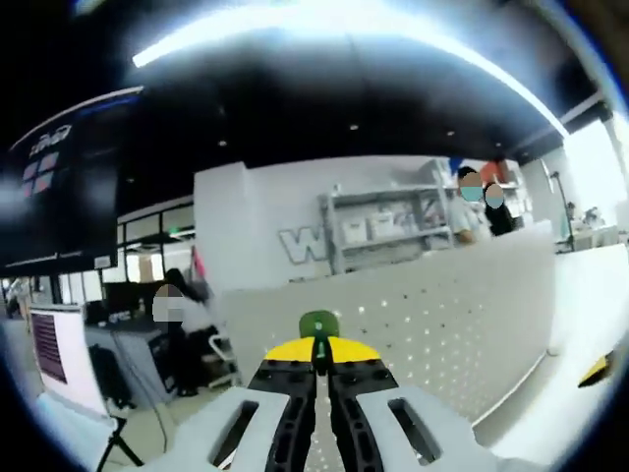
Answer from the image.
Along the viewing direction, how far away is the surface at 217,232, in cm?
237.1 cm.
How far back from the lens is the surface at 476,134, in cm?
235.4 cm.
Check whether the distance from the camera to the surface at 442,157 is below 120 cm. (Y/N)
N.
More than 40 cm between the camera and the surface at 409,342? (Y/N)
N.
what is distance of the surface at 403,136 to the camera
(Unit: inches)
97.7 in.
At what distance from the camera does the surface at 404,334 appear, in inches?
8.0 in.
